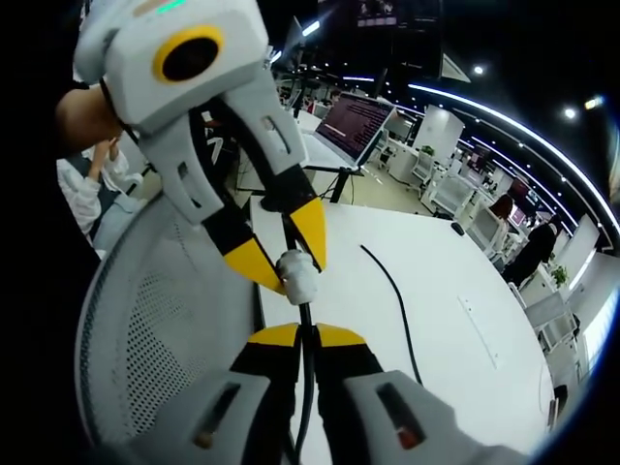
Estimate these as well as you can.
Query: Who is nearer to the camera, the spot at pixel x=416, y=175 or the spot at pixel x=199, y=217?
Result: The spot at pixel x=199, y=217.
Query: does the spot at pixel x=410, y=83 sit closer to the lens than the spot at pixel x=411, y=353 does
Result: No.
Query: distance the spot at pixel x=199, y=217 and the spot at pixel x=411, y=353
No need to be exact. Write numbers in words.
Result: Forty-two centimetres.
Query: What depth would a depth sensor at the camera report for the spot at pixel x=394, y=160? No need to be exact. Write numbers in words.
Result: Four hundred twenty-nine centimetres.
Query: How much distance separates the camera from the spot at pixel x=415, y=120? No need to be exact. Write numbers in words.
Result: Five hundred four centimetres.
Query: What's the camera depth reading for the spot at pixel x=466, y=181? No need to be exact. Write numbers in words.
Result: Two hundred sixty-one centimetres.
